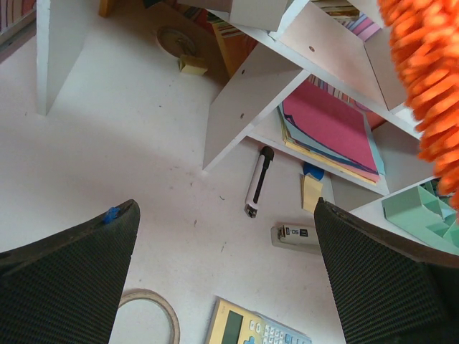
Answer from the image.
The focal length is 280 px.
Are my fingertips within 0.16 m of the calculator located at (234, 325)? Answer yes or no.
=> no
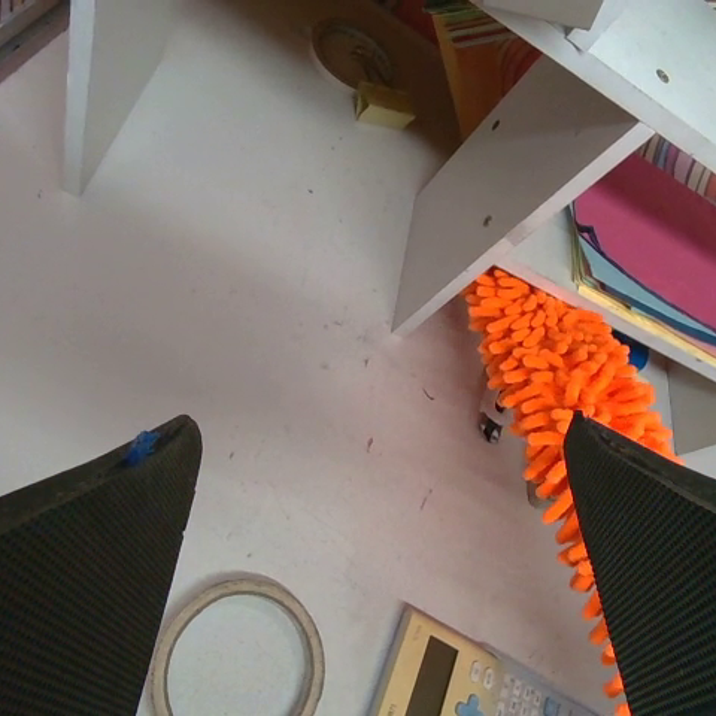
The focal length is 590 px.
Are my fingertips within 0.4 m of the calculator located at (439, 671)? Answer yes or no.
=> yes
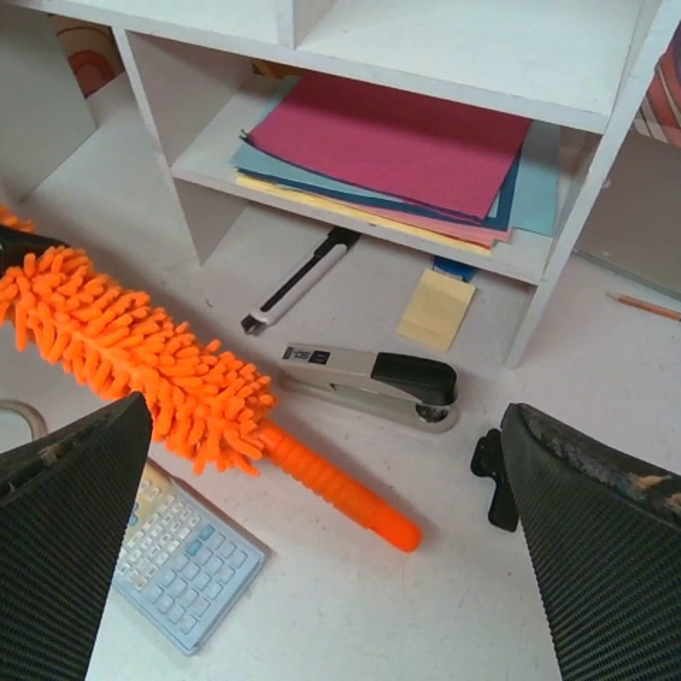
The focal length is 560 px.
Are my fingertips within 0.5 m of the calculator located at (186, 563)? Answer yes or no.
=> yes
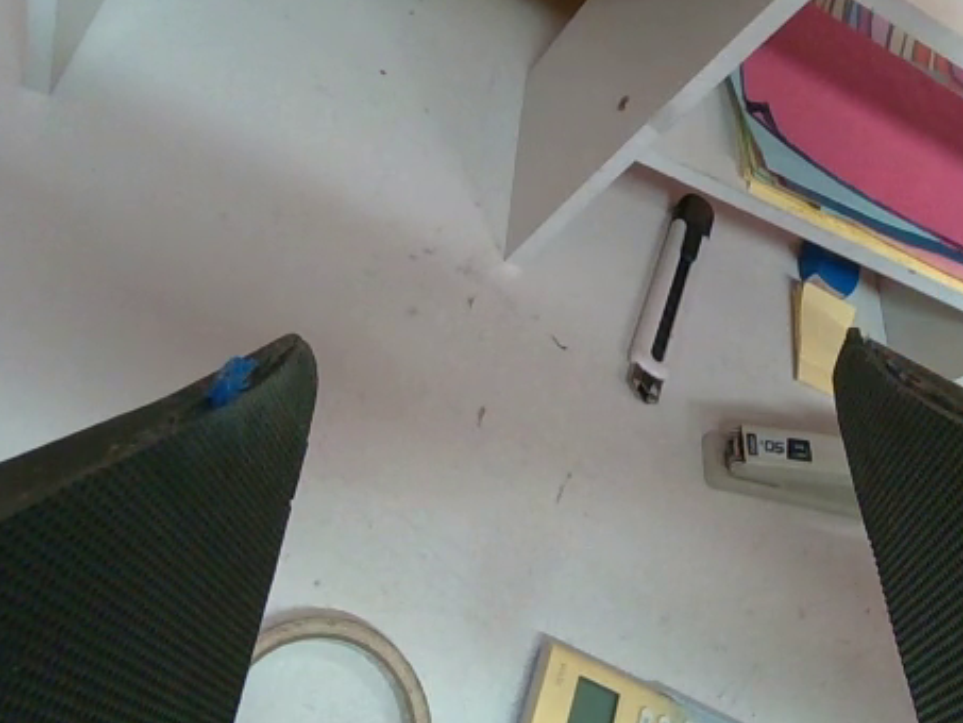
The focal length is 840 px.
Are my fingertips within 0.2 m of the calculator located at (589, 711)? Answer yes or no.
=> no
